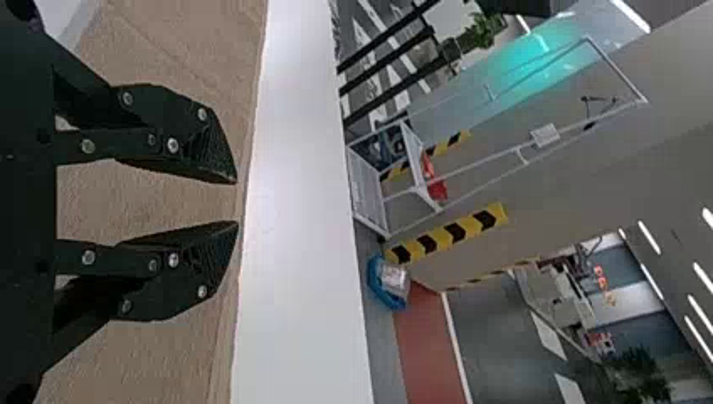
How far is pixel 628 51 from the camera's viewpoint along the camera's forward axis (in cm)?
197.5

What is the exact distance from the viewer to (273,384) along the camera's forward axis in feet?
0.96

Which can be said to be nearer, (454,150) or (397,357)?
(397,357)

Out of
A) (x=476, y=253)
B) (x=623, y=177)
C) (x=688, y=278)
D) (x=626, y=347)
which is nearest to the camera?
(x=623, y=177)

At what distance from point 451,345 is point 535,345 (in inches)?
133.66

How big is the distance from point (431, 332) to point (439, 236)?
752 mm

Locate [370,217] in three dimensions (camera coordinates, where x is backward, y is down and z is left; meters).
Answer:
(-2.285, 0.109, -0.055)

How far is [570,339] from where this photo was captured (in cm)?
889.0

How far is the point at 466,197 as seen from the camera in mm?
2114

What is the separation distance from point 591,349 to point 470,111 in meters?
11.93

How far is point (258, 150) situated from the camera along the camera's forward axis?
0.42 meters

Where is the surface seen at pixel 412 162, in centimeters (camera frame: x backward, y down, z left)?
(-208.9, -21.7, -29.0)

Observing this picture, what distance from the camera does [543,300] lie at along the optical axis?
601.7 centimetres

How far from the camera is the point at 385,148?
9.302 ft

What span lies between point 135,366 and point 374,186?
2.37 metres

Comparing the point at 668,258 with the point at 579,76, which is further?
the point at 668,258

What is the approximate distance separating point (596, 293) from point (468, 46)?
8.71 metres

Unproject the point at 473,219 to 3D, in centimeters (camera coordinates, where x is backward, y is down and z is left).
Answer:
(-212.3, 11.2, -64.8)

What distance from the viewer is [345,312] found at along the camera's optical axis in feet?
1.36

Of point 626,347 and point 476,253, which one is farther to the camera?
point 626,347

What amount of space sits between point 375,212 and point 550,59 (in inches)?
58.01

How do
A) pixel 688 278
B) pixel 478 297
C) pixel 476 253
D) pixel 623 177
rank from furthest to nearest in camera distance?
pixel 688 278 → pixel 478 297 → pixel 476 253 → pixel 623 177

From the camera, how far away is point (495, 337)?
148.98 inches
